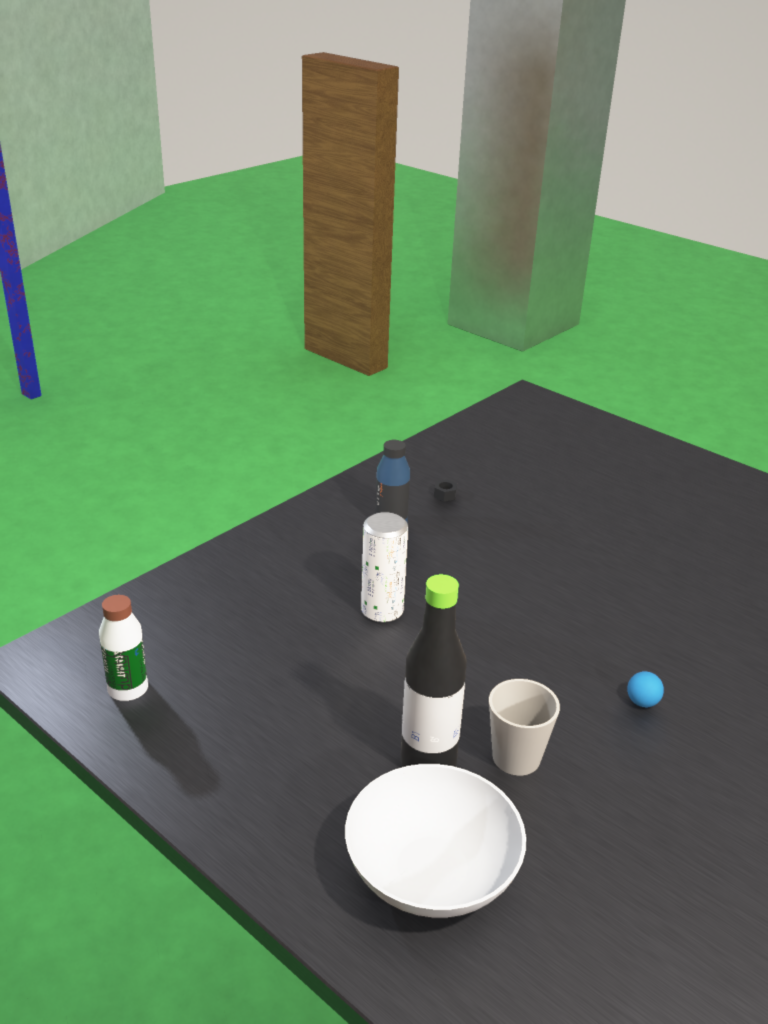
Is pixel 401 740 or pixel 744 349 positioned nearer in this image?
pixel 401 740

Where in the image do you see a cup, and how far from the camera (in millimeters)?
[524,709], 1093 millimeters

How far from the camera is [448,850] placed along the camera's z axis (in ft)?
3.226

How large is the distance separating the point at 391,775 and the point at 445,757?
0.075 m

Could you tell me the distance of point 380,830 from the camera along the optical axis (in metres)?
0.987

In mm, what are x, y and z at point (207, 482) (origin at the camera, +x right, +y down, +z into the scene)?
(-565, -94, 3286)

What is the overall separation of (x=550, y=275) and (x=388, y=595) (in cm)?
317.4

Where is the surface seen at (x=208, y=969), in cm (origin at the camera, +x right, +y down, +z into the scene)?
(-31.8, 83.0, 186.1)

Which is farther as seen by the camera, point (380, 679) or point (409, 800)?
point (380, 679)

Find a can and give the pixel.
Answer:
[384,566]

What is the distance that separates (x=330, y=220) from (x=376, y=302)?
0.343 metres

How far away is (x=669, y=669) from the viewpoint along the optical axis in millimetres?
1221

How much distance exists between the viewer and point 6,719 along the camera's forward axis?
7.784 feet

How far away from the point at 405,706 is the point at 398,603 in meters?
0.249

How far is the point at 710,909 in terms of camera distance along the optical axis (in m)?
0.942

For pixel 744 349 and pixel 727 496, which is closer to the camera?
pixel 727 496

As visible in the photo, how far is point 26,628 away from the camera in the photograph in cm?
264.9

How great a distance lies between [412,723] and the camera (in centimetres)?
103.0

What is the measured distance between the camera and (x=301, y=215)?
572.2 cm
